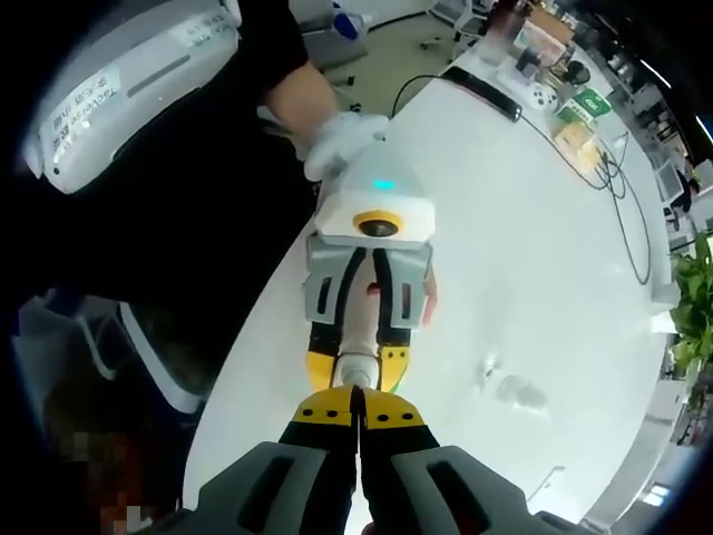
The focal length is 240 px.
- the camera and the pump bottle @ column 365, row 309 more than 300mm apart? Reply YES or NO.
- NO
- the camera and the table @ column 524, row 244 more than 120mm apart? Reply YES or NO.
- YES
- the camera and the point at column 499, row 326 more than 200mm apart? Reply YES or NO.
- YES
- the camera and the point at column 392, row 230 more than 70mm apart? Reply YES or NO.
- YES
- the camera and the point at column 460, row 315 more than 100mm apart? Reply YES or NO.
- YES
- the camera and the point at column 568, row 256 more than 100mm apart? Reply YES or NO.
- YES
